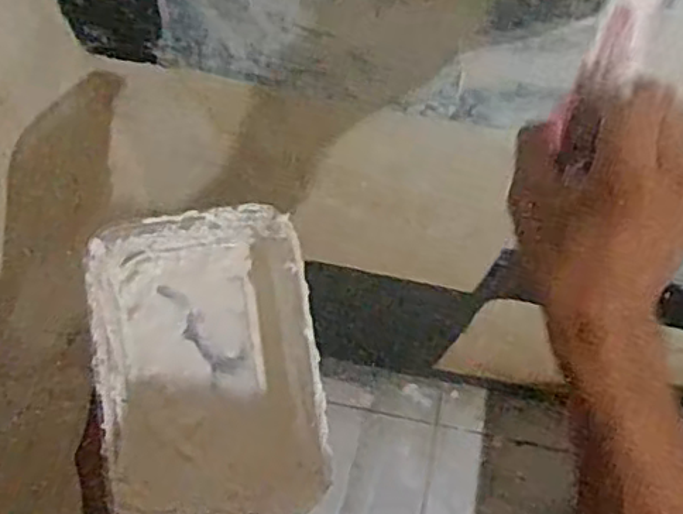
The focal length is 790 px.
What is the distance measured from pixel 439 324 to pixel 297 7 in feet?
3.157

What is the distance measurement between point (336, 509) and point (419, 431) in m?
0.201

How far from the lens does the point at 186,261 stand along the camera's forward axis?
1.531 ft

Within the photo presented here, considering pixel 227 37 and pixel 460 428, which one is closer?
pixel 227 37

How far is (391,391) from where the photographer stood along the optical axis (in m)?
1.431

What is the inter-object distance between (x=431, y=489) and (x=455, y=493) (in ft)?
0.135

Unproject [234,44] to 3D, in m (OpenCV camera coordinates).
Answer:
(-0.079, -0.156, 0.580)

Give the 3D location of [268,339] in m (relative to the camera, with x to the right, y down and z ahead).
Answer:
(-0.043, 0.049, 0.463)

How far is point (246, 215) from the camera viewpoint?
17.24 inches

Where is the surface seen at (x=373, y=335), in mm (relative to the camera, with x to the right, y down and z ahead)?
(58, 144, 1445)

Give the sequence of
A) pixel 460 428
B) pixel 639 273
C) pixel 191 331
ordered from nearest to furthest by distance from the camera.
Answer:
pixel 639 273, pixel 191 331, pixel 460 428

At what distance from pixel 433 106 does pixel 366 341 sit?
2.879 feet

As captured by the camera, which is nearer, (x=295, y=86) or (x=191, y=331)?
(x=191, y=331)

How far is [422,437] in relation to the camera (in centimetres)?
139.9

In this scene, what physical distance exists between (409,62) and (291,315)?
0.723ft

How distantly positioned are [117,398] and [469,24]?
1.042 feet

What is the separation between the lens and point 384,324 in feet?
4.736

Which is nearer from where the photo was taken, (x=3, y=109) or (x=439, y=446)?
(x=3, y=109)

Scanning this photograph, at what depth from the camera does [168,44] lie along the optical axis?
602 mm

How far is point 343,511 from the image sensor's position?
1.375 m

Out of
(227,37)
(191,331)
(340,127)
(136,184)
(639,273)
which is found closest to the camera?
(639,273)

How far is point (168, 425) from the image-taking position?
0.440 metres

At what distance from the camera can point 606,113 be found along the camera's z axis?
1.122 feet
